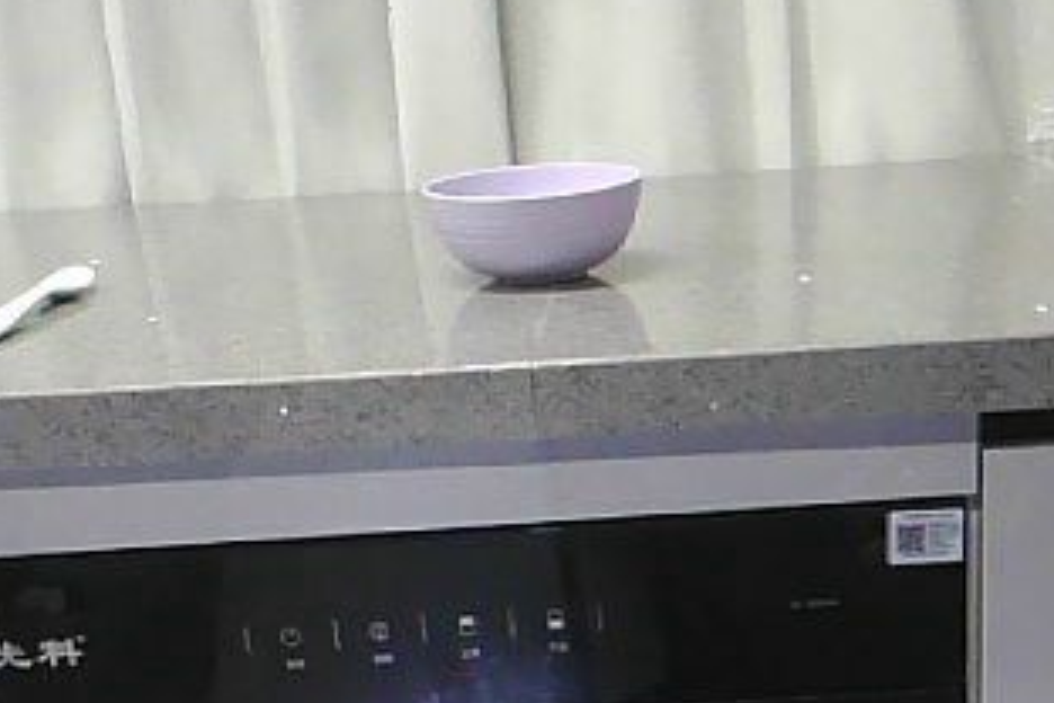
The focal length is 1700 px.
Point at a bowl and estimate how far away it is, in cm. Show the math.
Position in the image: (552, 221)
Edge pixels: (437, 223), (630, 223)
Apparent span = 630 - 437 = 193 px
Actual span ≈ 11.1 cm
Distance from the camera = focal length · actual span / apparent span = 1700 · 11.1 / 193 = 97.8 cm
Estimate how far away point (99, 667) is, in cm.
90.8
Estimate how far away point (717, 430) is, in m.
0.86
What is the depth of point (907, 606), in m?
0.90
